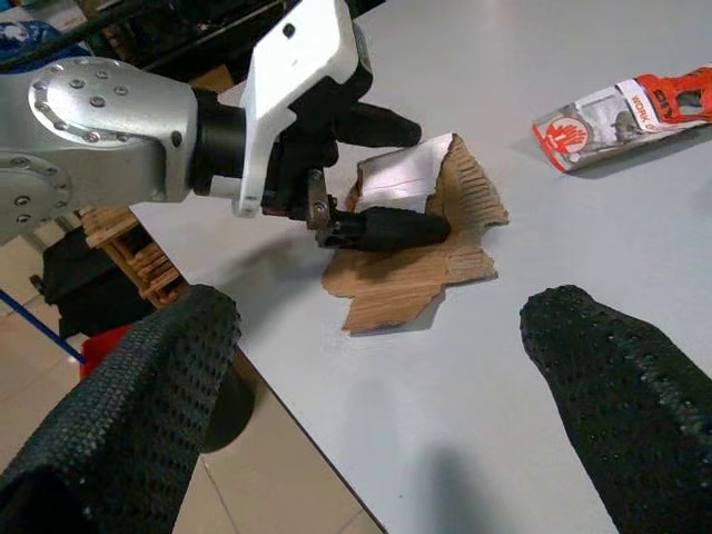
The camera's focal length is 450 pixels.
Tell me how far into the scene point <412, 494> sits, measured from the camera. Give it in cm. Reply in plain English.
In this image, the depth of point <412, 494> is roughly 15.3cm.
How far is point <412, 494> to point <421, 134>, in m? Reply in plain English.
The estimated distance from point <421, 134> to point <412, 494> is 0.226m.
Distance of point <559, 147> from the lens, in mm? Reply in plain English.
Relative to the camera, point <559, 147> sits at a depth of 259mm.
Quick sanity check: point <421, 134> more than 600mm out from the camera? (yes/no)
No
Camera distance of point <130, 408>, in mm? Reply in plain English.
Point <130, 408> is at a depth of 61mm.
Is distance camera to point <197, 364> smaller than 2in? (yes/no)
No
